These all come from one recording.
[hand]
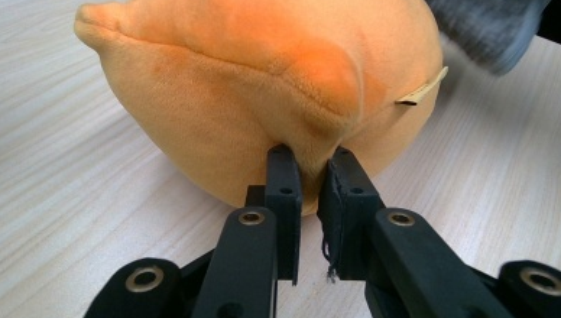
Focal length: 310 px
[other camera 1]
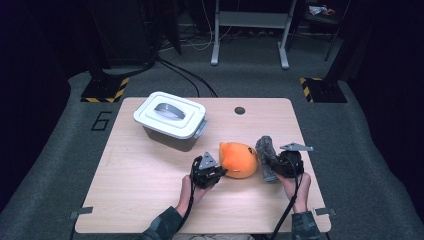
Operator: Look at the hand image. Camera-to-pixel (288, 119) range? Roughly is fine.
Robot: 9 cm
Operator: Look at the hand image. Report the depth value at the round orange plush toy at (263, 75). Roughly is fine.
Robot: 9 cm
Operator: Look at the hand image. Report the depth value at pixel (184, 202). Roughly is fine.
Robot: 16 cm
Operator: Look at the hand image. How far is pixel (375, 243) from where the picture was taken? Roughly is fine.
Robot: 7 cm
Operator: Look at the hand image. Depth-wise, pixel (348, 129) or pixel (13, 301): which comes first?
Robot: pixel (348, 129)
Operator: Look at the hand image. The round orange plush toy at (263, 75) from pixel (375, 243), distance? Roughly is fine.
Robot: 5 cm
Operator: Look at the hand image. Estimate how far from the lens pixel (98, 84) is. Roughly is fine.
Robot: 21 cm
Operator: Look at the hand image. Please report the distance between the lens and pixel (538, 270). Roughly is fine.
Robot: 6 cm
